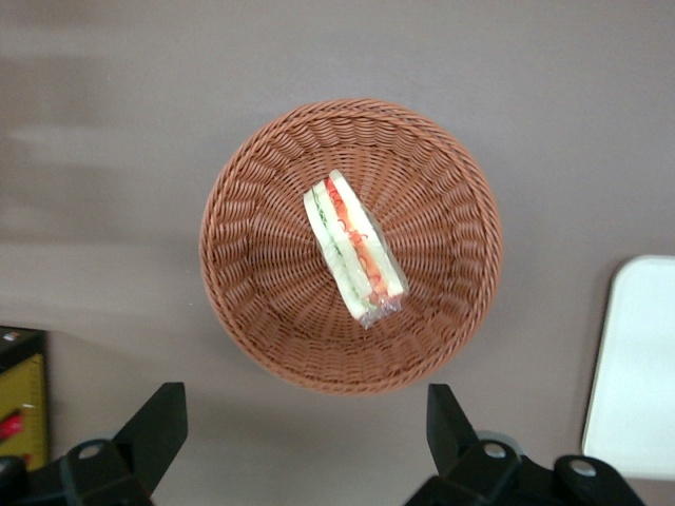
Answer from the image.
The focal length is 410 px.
| camera range gap the spot at (470, 58) over the sandwich at (353, 248) (centimetres) | 6.0 |
| the spot at (554, 388) observed depth (centimetres) | 47.9 |
| the spot at (343, 468) depth estimate (centimetres) | 50.6 |
